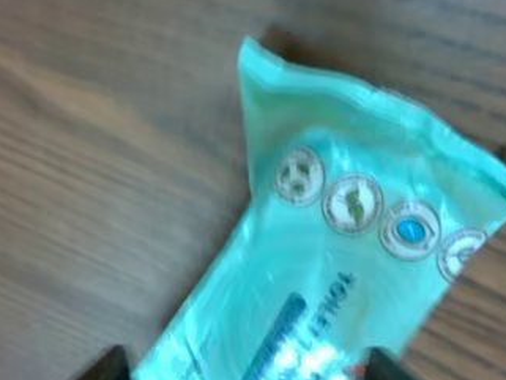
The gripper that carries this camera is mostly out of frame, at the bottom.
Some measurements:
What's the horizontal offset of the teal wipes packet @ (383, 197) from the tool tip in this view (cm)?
Right by 2.9 cm.
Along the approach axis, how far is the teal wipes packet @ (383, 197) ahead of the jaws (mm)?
26 mm.
